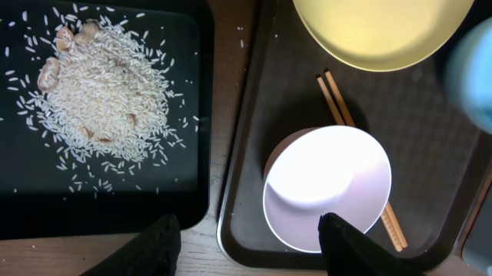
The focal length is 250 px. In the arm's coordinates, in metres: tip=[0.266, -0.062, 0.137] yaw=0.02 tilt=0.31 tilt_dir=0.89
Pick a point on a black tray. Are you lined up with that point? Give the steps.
Black tray: at (50, 211)
Spot straight below the gripper: (215, 140)
Offset right in the picture ≈ -0.144 m
Offset up in the picture ≈ -0.057 m
Picture right, in the arm's axes = (cos(yaw), sin(yaw)) = (cos(0.02), sin(0.02)) = (1.000, 0.020)
Picture up, in the arm's axes = (-sin(yaw), cos(yaw)) = (-0.020, 1.000)
Move = offset right × picture right + offset up × picture up = -0.144 × (1.000, 0.020) + (-0.057) × (-0.020, 1.000) = (-0.143, -0.060) m
New position = tip + move = (0.266, -0.062) + (-0.143, -0.060) = (0.123, -0.122) m
Distance to move = √((-0.143)² + (-0.060)²) = 0.155 m
Lined up (within 0.02 m)? 0.155 ≥ 0.02, so no
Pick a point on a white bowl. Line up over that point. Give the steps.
White bowl: at (327, 176)
Spot straight below the gripper: (215, 140)
Offset right in the picture ≈ 0.115 m
Offset up in the picture ≈ -0.043 m
Picture right, in the arm's axes = (cos(yaw), sin(yaw)) = (cos(0.02), sin(0.02)) = (1.000, 0.020)
Picture up, in the arm's axes = (-sin(yaw), cos(yaw)) = (-0.020, 1.000)
Move = offset right × picture right + offset up × picture up = 0.115 × (1.000, 0.020) + (-0.043) × (-0.020, 1.000) = (0.116, -0.041) m
New position = tip + move = (0.266, -0.062) + (0.116, -0.041) = (0.382, -0.103) m
Distance to move = √(0.116² + (-0.041)²) = 0.123 m
Lined up before the move (within 0.02 m)? 0.123 ≥ 0.02, so no
